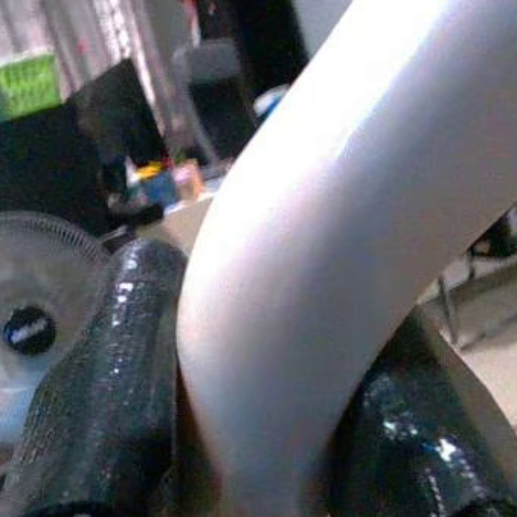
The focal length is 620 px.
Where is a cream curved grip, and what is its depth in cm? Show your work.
Position in the image: (304, 269)
Opposite edges: (305, 71), (493, 219)
Size in the image = √((493 - 305)² + (219 - 71)²) = 239 px
Real size ≈ 2.4 cm
Distance from the camera = focal length × real size / size in the image = 620 × 2.4 / 239 = 6.2 cm
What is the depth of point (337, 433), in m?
0.063
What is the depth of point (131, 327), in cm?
6.3
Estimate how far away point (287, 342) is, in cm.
5.9
